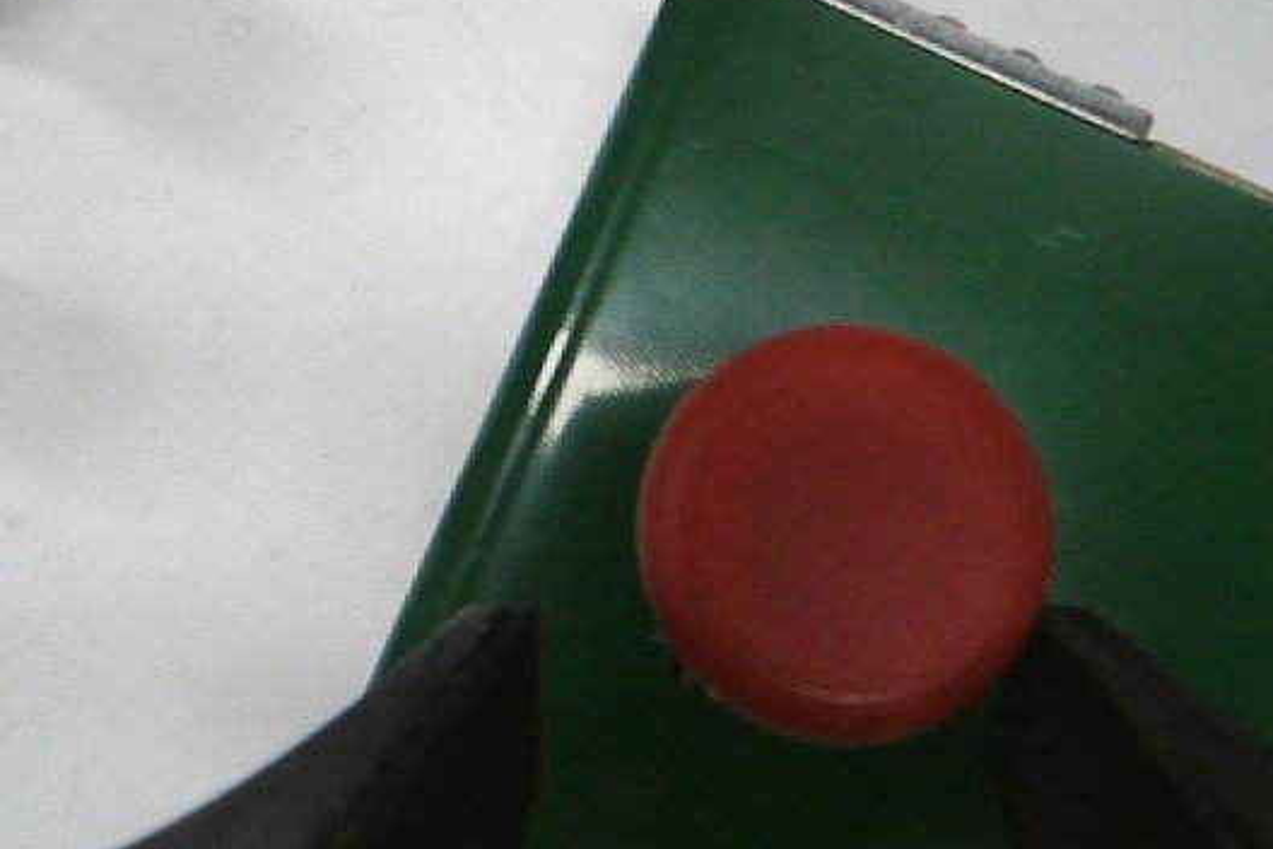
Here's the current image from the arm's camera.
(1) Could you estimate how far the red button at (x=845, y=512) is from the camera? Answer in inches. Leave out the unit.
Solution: 4.3
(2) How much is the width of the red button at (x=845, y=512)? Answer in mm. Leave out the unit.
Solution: 39
